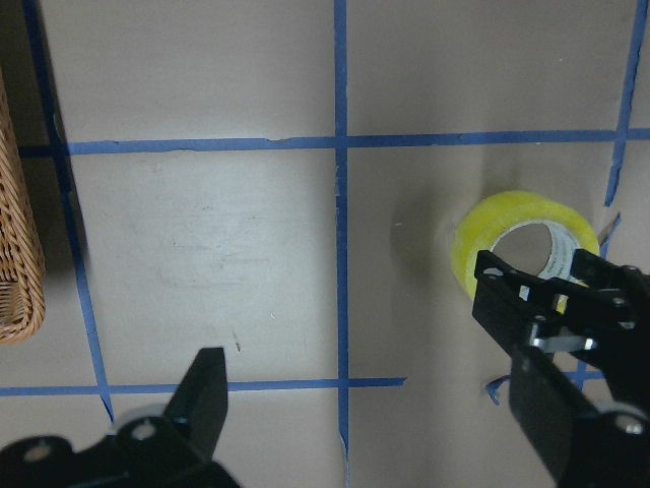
**Question:** Next: point (299, 181) or point (446, 391), which is closer to the camera?
**Answer:** point (299, 181)

**Question:** what's the real distance point (238, 176) to point (406, 338)
**Answer:** 21.8 cm

**Question:** For this image, determine the depth of point (151, 171).
**Answer:** 40.0 cm

